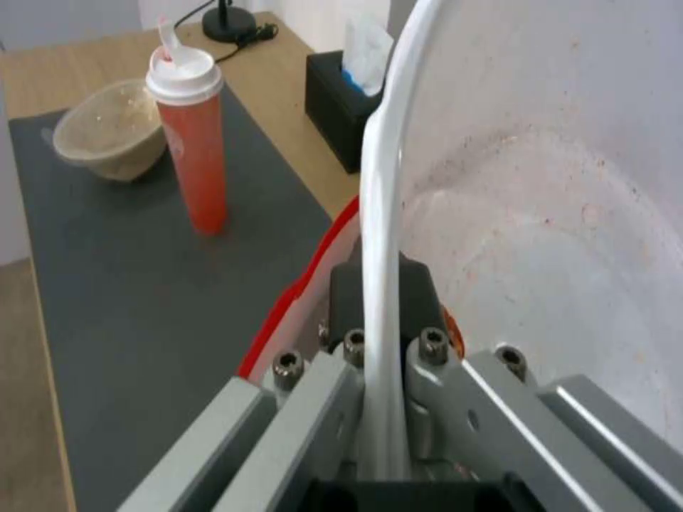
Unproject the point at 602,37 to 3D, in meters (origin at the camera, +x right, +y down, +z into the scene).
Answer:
(0.121, -0.076, 0.158)

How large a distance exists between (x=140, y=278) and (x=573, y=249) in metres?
0.504

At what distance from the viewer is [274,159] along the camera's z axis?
645 mm

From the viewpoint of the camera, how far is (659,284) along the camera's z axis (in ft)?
0.553

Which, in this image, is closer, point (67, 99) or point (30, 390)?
point (67, 99)

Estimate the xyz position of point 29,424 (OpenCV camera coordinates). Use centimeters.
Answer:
(-96.7, 39.3, 106.2)

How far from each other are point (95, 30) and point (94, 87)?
26.00 inches

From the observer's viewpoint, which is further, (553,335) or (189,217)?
(189,217)

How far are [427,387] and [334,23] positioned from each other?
907 mm

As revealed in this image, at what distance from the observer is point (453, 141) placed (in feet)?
0.572

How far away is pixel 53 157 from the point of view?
0.586 meters

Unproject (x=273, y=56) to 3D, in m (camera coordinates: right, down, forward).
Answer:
(-0.180, -0.394, 0.906)

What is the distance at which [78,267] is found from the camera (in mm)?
478

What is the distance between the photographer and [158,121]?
621 mm

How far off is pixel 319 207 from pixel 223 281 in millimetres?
190

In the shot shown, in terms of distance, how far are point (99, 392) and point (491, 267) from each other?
428 mm

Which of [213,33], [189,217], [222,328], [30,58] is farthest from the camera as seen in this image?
[213,33]

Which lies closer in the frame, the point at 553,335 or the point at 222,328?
the point at 553,335

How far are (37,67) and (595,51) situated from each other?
0.961 meters

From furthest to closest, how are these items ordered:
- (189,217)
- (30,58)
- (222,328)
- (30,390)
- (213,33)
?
(30,390) → (213,33) → (30,58) → (189,217) → (222,328)

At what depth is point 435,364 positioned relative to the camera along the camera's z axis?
9.4 cm

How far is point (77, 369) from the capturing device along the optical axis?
40.4 cm

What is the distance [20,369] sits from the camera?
114.7 centimetres
